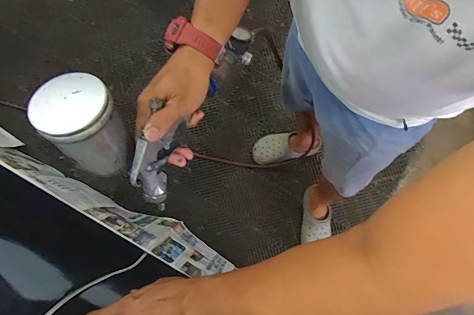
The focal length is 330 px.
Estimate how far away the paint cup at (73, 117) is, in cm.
37.8
